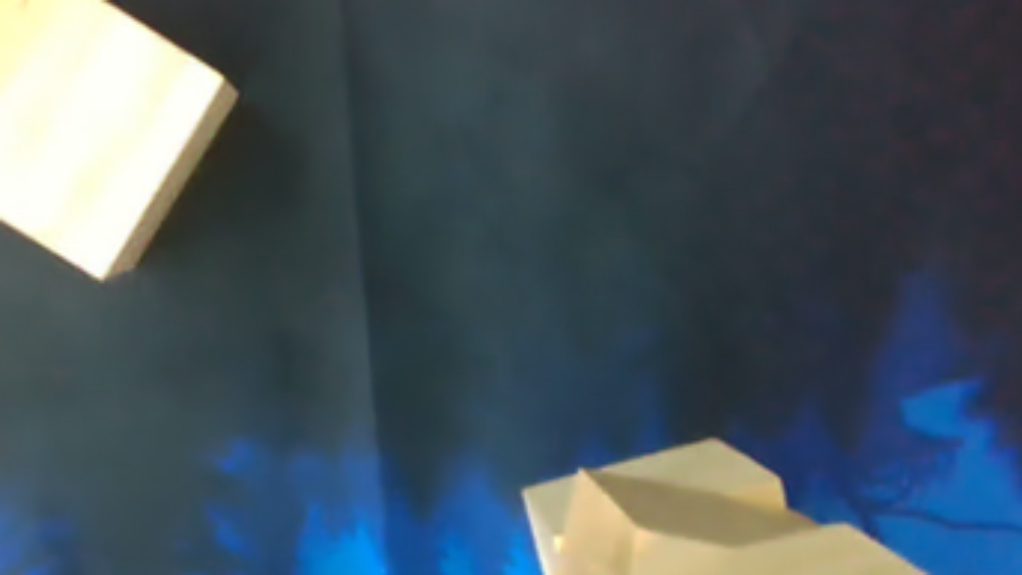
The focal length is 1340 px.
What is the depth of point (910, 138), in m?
0.395
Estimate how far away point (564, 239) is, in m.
0.399
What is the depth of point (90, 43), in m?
0.334
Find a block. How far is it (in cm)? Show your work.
Location: (73, 111)
Edges: (6, 221), (130, 17)
Span in pixels = sqrt((130 - 6)^2 + (221 - 17)^2) = 239 px
True span: about 5.9 cm
Distance from the camera = focal length * true span / span in pixels = 1340 * 5.9 / 239 = 33.1 cm
